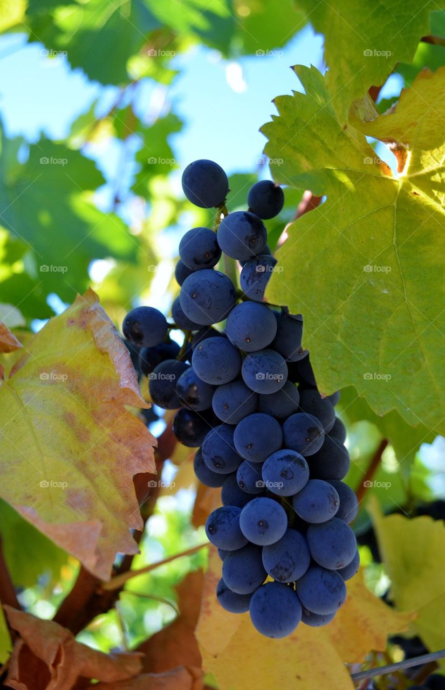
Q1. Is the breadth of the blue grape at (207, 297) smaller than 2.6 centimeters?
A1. Yes

